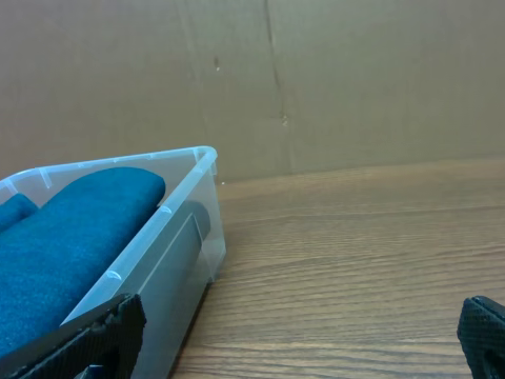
Projected onto the approach axis, the distance from the fingertips to the blue cloth at (36, 267) comes to 116 mm.
The lateral move that lines the hand up with the blue cloth at (36, 267) is 184 mm left.
